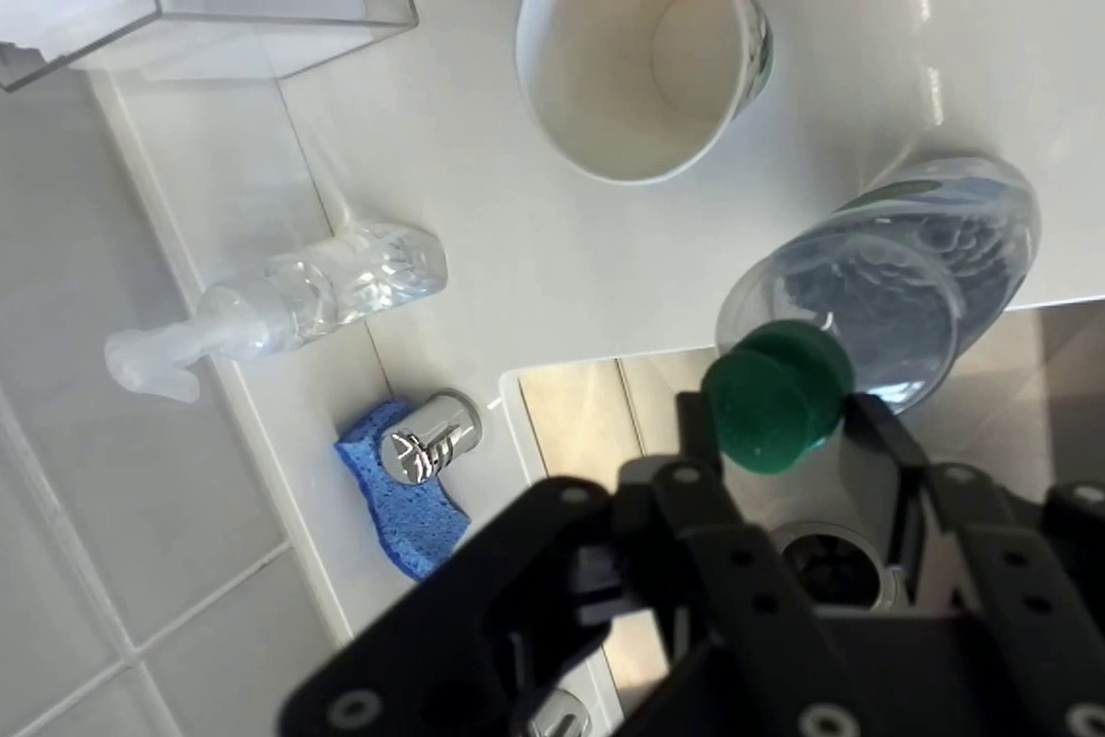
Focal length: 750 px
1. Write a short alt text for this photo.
A black robot gripper works over a sink, with a pump bottle, a cup and a sponge on the white counter around it.
2. What's the z-distance of the blue sponge at (416, 502) from the camera?
50.2 cm.
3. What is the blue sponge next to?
The blue sponge is next to a shiny chrome cylinder on the counter beside the sink.
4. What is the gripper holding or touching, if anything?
A green, rounded object
5. Not the length, the width: how wide is the chrome knob at (432, 436)?
4.1 cm.
